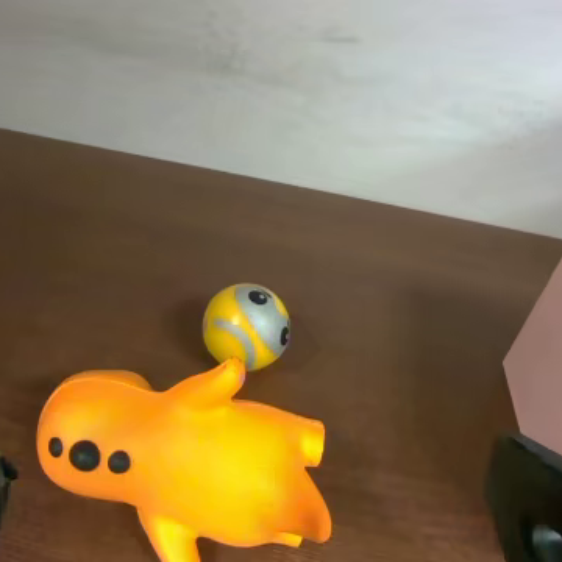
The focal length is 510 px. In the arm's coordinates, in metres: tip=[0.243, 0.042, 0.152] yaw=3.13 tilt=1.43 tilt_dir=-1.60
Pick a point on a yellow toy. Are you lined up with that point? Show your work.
Yellow toy: at (197, 455)
Where the gripper would land if lowered vertically: below the image
Error right in the image ≈ -0.008 m
Error up in the image ≈ 0.081 m
Image right, in the arm's axes = (cos(yaw), sin(yaw)) = (cos(3.13), sin(3.13)) = (-1.000, 0.012)
Image up, in the arm's axes = (-sin(yaw), cos(yaw)) = (-0.012, -1.000)
Move = error right × image right + error up × image up = -0.008 × (-1.000, 0.012) + 0.081 × (-0.012, -1.000) = (0.007, -0.081) m
Target = tip + move = (0.243, 0.042) + (0.007, -0.081) = (0.250, -0.039) m
Distance to move = √(0.007² + (-0.081)²) = 0.081 m
Lined up (within 0.02 m)? 0.081 ≥ 0.02, so no
